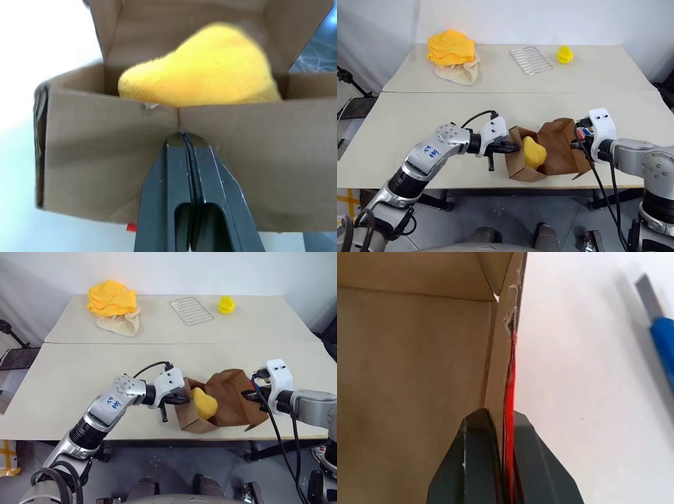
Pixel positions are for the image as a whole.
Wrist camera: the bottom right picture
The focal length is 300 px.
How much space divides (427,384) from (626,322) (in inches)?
4.68

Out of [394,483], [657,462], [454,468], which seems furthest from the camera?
[657,462]

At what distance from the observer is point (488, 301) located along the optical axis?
14.8 cm

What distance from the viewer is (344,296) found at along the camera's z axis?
5.45 inches

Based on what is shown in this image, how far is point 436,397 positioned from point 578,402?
0.08 m

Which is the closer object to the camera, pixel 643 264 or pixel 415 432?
pixel 415 432

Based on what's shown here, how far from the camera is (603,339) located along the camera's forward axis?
0.571 ft

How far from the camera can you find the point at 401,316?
0.14 metres

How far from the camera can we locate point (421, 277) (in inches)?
5.40

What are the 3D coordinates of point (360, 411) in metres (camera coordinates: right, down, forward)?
(-0.063, 0.015, 0.122)

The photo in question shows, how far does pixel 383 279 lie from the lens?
0.14 meters

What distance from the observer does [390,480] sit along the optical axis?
114 millimetres

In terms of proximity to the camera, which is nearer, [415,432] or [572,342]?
[415,432]

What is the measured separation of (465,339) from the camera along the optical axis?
5.59 inches

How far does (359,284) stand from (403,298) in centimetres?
2.2

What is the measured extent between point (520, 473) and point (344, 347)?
0.359 feet

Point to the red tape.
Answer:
(511, 374)

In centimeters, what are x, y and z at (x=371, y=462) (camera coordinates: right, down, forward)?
(-5.5, 3.5, 11.6)
